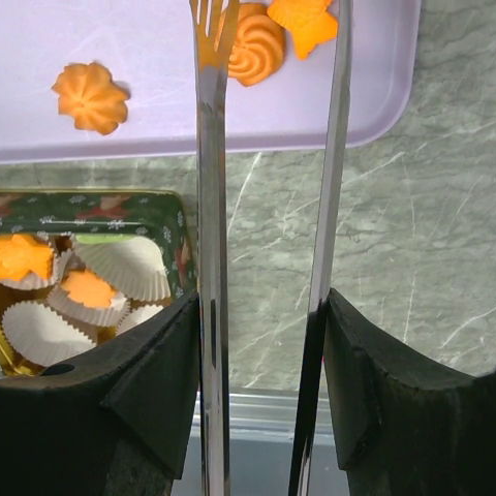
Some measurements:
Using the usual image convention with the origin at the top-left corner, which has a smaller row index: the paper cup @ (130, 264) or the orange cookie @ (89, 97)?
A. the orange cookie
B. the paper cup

A. the orange cookie

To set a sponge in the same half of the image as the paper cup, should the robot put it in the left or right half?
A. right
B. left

B. left

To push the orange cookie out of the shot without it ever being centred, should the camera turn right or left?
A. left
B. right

B. right

